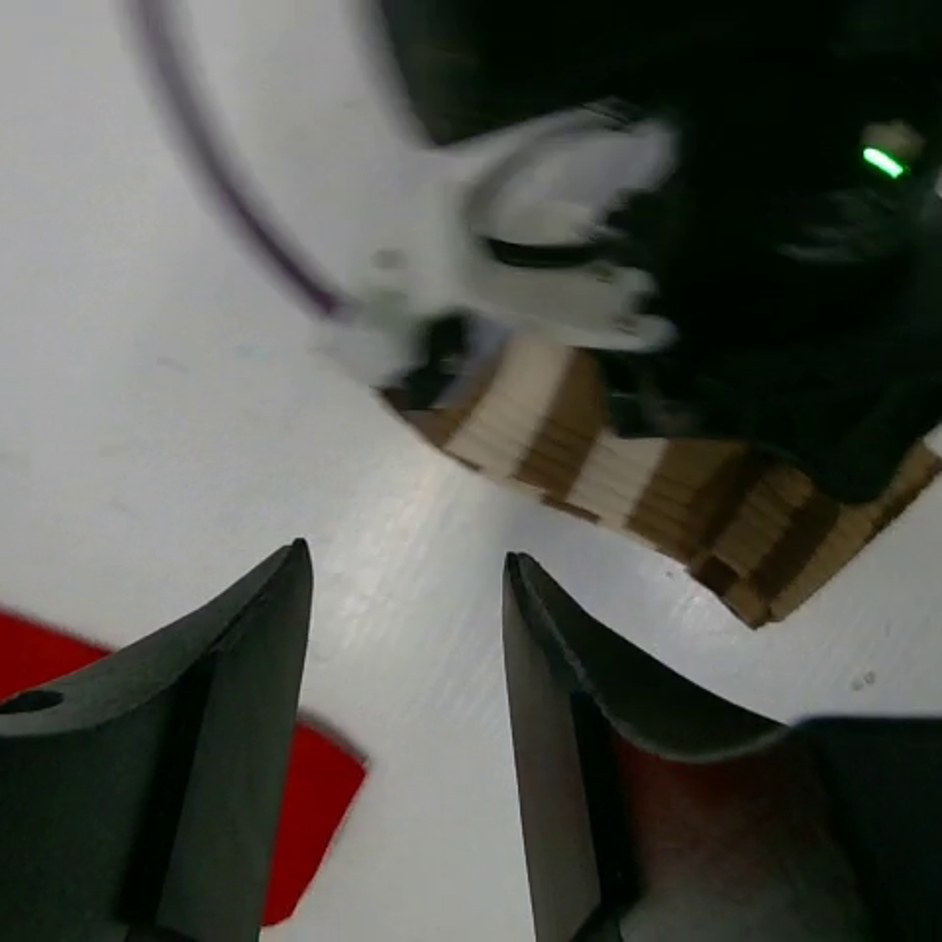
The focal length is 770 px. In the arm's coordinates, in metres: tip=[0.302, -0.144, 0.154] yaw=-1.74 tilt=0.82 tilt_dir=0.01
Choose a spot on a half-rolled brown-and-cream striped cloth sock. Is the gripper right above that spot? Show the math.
Half-rolled brown-and-cream striped cloth sock: pixel (742, 519)
Going straight down, the gripper lands at: (496, 491)
Gap right in the image ~ 0.087 m
Gap up in the image ~ -0.004 m
Image right, in the arm's axes = (cos(yaw), sin(yaw)) = (cos(-1.74), sin(-1.74)) = (-0.168, -0.986)
Image up, in the arm's axes = (-sin(yaw), cos(yaw)) = (0.986, -0.168)
Move = gap right * image right + gap up * image up = 0.087 * (-0.168, -0.986) + (-0.004) * (0.986, -0.168) = (-0.019, -0.085) m
New position = tip + move = (0.302, -0.144) + (-0.019, -0.085) = (0.283, -0.229) m
Distance to move = sqrt((-0.019)**2 + (-0.085)**2) = 0.087 m
Lined up (within 0.02 m)? 0.087 >= 0.02, so no
